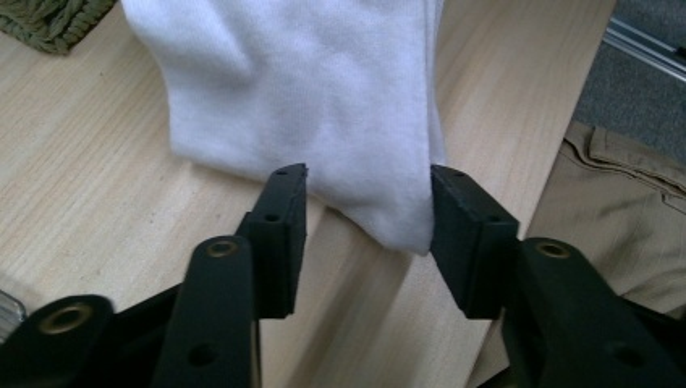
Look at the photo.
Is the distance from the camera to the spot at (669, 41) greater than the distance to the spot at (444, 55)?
Yes.
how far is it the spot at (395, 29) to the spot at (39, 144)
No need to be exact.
12cm.
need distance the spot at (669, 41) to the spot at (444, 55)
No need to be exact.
131cm.
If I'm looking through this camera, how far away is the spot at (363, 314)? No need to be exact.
11cm.
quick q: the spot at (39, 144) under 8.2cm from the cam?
No.
